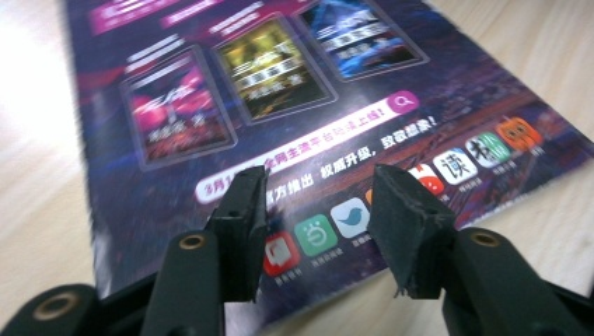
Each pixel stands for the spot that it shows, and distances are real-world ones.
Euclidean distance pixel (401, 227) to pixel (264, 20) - 14.0 centimeters
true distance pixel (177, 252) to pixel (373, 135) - 9.0 centimeters
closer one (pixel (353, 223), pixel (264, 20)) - pixel (353, 223)
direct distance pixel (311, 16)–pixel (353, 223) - 11.7 centimeters
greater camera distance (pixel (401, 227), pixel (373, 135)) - pixel (373, 135)
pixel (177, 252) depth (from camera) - 6.1 centimeters
